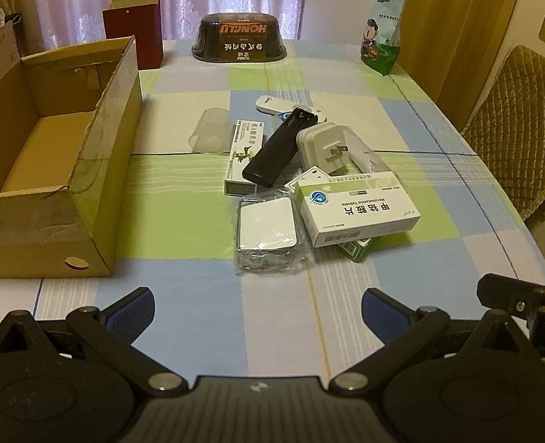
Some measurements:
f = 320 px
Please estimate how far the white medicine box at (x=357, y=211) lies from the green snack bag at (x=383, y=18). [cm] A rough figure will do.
54 centimetres
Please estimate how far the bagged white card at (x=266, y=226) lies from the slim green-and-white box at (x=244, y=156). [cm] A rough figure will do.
12 centimetres
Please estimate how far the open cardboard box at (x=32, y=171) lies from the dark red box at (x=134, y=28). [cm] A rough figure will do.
34 centimetres
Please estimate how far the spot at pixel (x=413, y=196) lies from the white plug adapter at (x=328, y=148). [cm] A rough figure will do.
14 centimetres
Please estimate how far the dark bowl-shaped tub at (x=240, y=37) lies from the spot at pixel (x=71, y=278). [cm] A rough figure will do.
55 centimetres
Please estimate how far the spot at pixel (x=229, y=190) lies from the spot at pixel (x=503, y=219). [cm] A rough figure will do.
42 centimetres
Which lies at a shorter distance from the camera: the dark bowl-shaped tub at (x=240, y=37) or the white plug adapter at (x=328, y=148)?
the white plug adapter
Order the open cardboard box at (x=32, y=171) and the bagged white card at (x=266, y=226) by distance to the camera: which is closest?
the bagged white card
